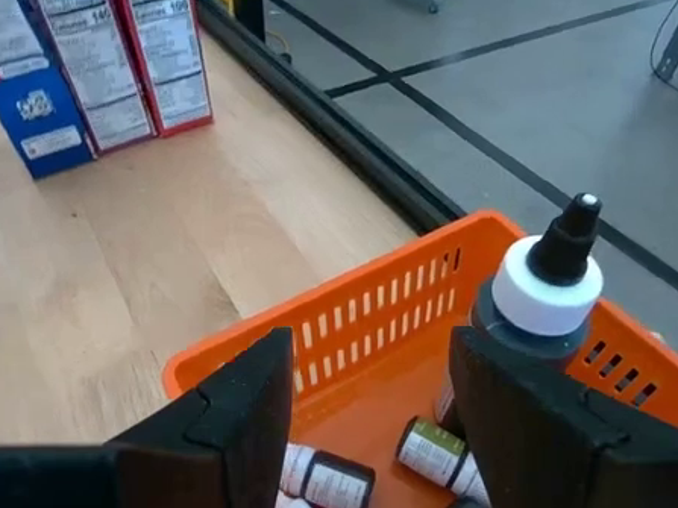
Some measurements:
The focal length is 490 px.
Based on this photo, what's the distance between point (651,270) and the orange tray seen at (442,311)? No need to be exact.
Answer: 1.46 meters.
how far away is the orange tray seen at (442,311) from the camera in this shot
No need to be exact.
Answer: 0.24 meters.
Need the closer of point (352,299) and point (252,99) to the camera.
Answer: Point (352,299).
